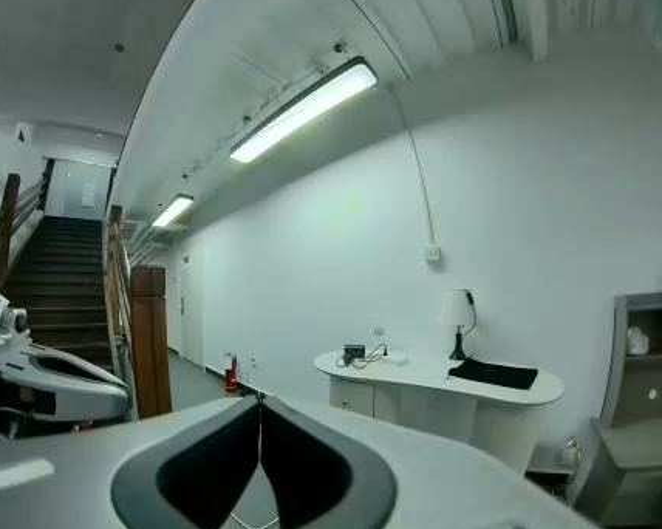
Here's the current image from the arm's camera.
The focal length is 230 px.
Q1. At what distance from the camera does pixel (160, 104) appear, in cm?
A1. 121.2 cm, roughly.

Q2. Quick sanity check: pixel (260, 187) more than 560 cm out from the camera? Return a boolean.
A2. false

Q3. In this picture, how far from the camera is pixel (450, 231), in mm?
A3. It's about 1362 mm away.

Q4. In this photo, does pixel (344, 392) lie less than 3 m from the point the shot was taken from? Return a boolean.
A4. true

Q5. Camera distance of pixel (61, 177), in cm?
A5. Around 242.0 cm.

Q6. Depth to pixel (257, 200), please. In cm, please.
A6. Somewhere near 238.8 cm.

